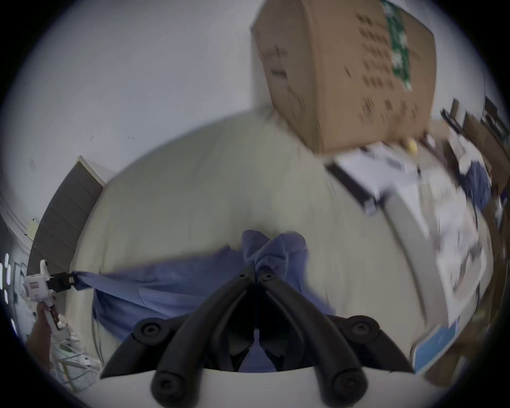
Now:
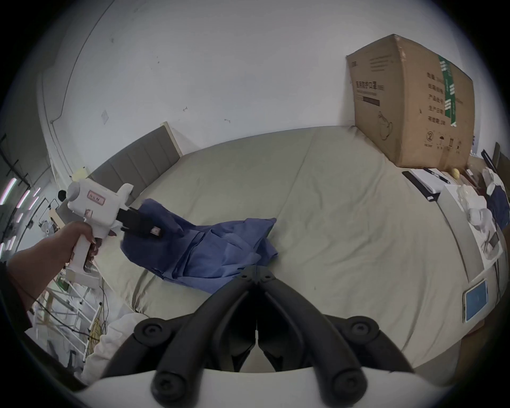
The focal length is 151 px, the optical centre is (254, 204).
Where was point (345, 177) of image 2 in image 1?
[231, 199]
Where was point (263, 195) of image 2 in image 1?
[145, 247]
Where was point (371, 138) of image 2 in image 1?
[287, 119]
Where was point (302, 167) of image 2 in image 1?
[185, 193]
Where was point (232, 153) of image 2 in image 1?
[136, 179]
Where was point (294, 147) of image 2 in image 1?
[189, 157]
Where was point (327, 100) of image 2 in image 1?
[232, 83]
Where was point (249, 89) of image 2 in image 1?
[143, 97]
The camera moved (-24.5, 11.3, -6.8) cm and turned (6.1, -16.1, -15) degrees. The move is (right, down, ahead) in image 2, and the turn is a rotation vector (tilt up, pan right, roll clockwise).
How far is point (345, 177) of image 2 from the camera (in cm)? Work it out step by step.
In image 1: (231, 199)
Lens distortion: too large to triangulate
Estimated depth ≈ 42.1 cm
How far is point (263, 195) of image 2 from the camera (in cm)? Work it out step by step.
In image 1: (145, 247)
Lens distortion: too large to triangulate
Estimated depth ≈ 45.8 cm
